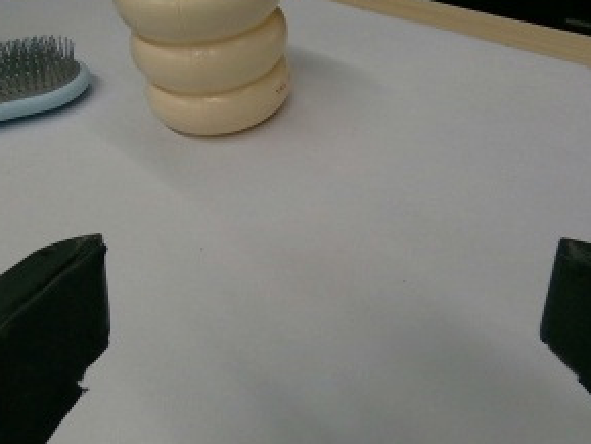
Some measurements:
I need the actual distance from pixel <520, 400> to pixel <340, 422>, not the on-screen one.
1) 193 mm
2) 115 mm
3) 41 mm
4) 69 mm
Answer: 4) 69 mm
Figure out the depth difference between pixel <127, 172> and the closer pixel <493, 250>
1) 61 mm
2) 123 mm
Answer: 1) 61 mm
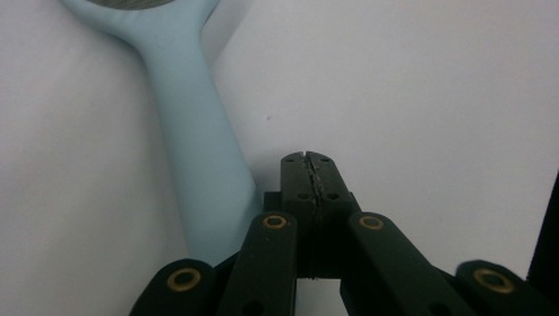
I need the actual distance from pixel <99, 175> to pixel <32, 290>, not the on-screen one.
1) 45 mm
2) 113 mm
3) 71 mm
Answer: 1) 45 mm
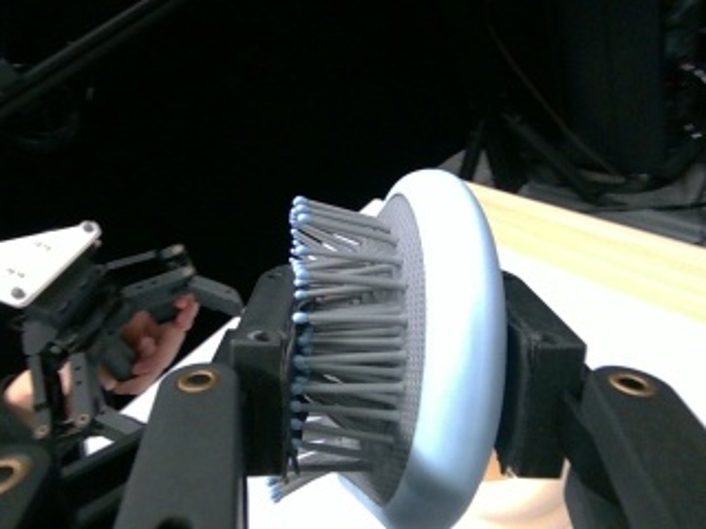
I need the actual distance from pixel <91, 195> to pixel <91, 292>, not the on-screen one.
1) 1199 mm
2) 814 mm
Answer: 2) 814 mm
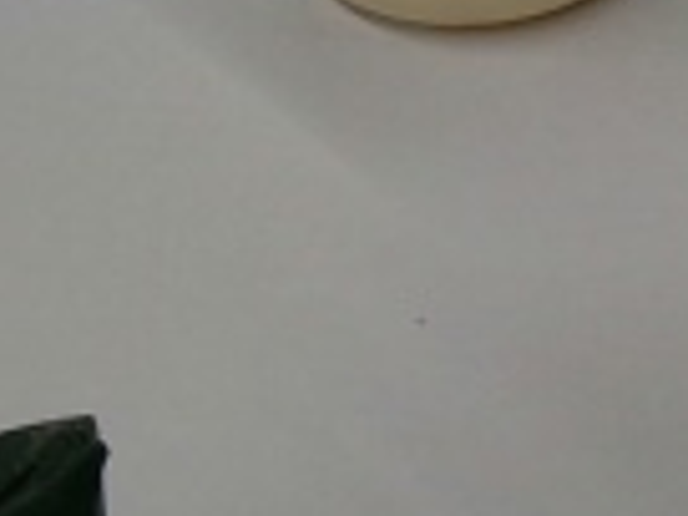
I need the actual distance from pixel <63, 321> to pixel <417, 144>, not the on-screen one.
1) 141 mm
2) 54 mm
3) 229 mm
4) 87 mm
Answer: 4) 87 mm
